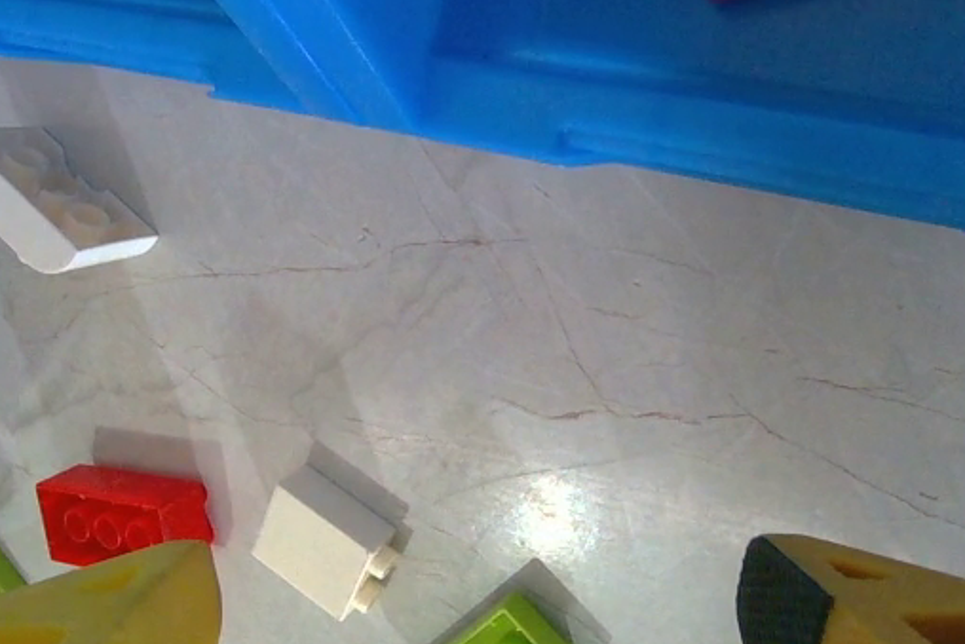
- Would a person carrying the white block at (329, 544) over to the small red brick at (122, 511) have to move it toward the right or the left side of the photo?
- left
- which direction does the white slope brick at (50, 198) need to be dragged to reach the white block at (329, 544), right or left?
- right
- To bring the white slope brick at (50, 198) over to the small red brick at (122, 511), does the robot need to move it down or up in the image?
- down
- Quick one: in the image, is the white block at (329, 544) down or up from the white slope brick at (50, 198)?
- down
